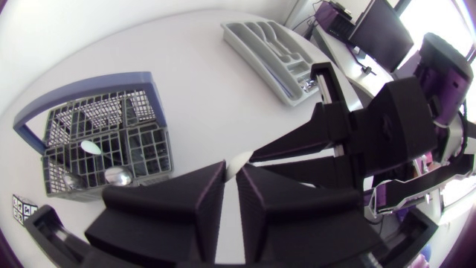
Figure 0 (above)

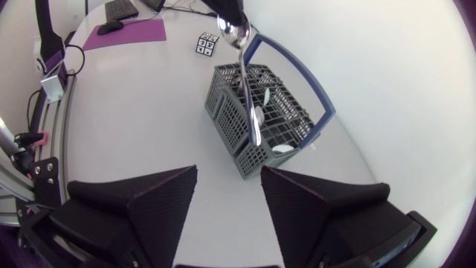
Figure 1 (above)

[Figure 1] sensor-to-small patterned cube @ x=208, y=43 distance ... 521 mm
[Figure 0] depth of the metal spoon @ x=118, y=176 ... 159 mm
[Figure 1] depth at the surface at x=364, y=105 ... 507 mm
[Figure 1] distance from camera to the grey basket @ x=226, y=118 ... 337 mm
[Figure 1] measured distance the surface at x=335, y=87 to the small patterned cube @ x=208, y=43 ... 538 mm
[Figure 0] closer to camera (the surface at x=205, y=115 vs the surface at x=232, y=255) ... The surface at x=232, y=255
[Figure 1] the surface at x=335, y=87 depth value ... 605 mm
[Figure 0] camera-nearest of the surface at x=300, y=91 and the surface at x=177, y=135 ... The surface at x=177, y=135
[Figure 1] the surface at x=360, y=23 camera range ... 419 mm
